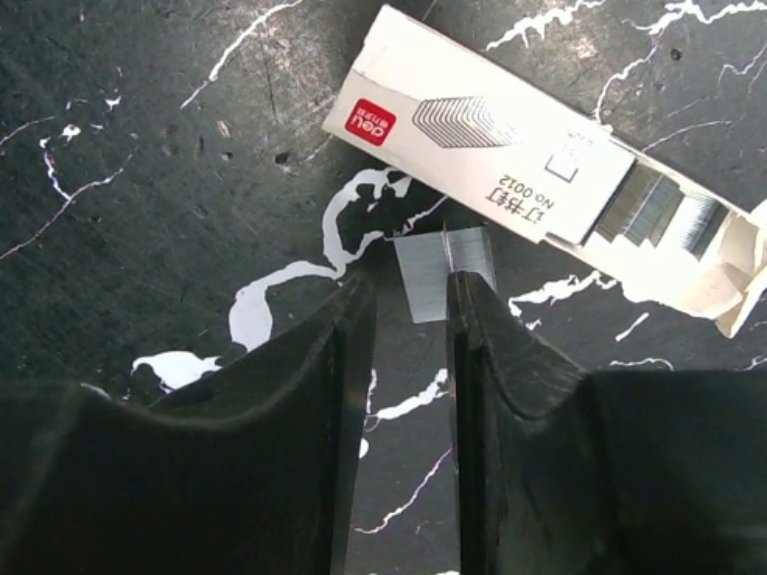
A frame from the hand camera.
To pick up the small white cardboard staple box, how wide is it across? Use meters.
It measures about 0.029m.
